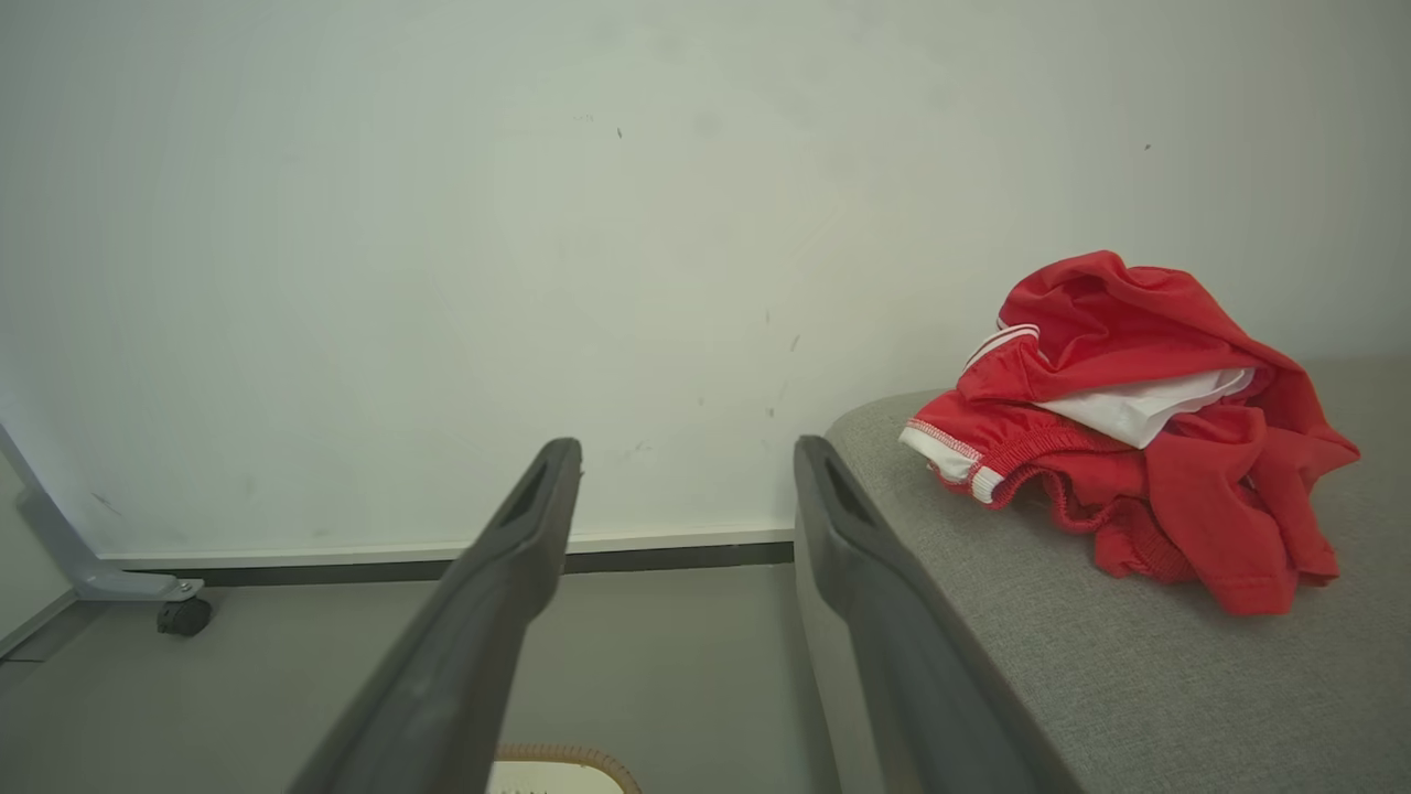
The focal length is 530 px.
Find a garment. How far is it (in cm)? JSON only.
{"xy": [1124, 400], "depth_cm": 27.9}
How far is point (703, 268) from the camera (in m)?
0.60
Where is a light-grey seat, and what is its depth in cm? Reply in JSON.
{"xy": [1187, 698], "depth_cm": 22.5}
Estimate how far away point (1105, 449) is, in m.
0.29
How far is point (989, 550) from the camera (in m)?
0.33
